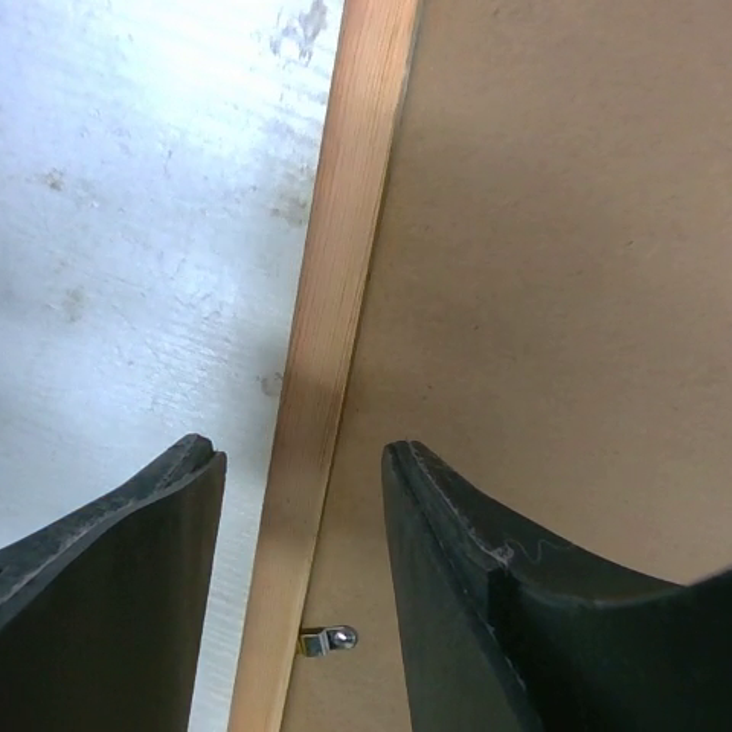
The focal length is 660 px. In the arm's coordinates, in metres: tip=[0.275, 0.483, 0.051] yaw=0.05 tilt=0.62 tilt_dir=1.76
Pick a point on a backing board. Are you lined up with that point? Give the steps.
Backing board: pixel (662, 275)
Spot straight below the gripper: (308, 413)
Gap right in the image ≈ 0.083 m
Gap up in the image ≈ 0.037 m
Image right, in the arm's axes = (cos(yaw), sin(yaw)) = (cos(0.05), sin(0.05)) = (0.999, 0.050)
Image up, in the arm's axes = (-sin(yaw), cos(yaw)) = (-0.050, 0.999)
Move = gap right · image right + gap up · image up = 0.083 · (0.999, 0.050) + 0.037 · (-0.050, 0.999) = (0.081, 0.041) m
Goal = tip + move = (0.275, 0.483) + (0.081, 0.041) = (0.356, 0.524) m
Length of the move = √(0.081² + 0.041²) = 0.091 m
Lined up (within 0.02 m)? 0.091 ≥ 0.02, so no
